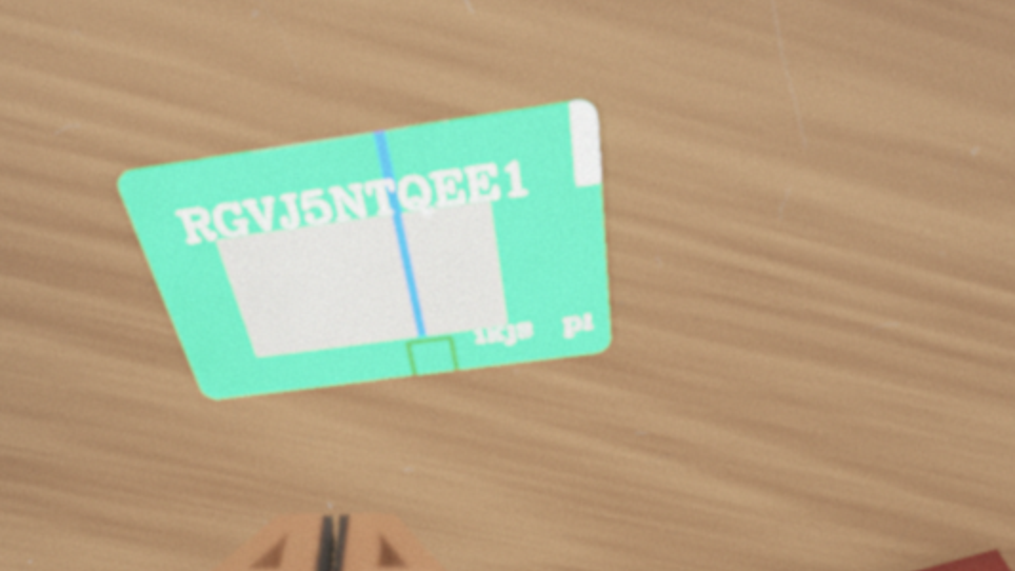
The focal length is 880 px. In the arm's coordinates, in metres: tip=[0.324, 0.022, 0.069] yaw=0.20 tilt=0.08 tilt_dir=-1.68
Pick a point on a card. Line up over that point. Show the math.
Card: pixel (381, 250)
Going straight down, the gripper lands at: (375, 222)
Gap right in the image ≈ 0.001 m
Gap up in the image ≈ -0.005 m
Image right, in the arm's axes = (cos(yaw), sin(yaw)) = (cos(0.20), sin(0.20)) = (0.980, 0.199)
Image up, in the arm's axes = (-sin(yaw), cos(yaw)) = (-0.199, 0.980)
Move = gap right × image right + gap up × image up = 0.001 × (0.980, 0.199) + (-0.005) × (-0.199, 0.980) = (0.002, -0.005) m
New position = tip + move = (0.324, 0.022) + (0.002, -0.005) = (0.326, 0.017) m
Distance to move = √(0.002² + (-0.005)²) = 0.005 m
Lined up before the move (within 0.02 m)? 0.005 < 0.02, so yes
